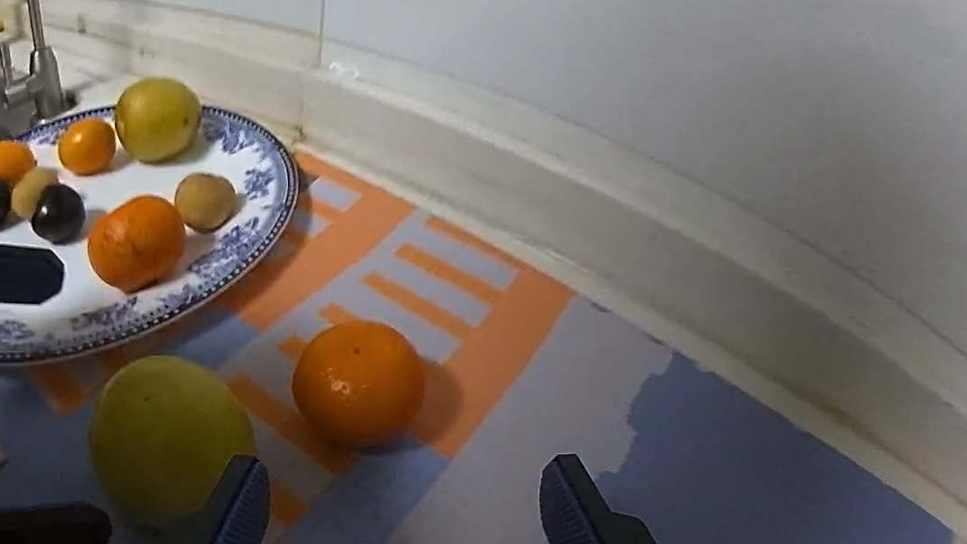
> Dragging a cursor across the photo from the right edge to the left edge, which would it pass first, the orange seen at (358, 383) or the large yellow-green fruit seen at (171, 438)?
The orange
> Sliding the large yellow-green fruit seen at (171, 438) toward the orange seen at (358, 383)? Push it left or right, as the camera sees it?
Right
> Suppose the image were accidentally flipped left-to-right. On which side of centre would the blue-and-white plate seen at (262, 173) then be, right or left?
Right
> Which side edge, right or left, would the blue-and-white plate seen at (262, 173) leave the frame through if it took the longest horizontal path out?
Right
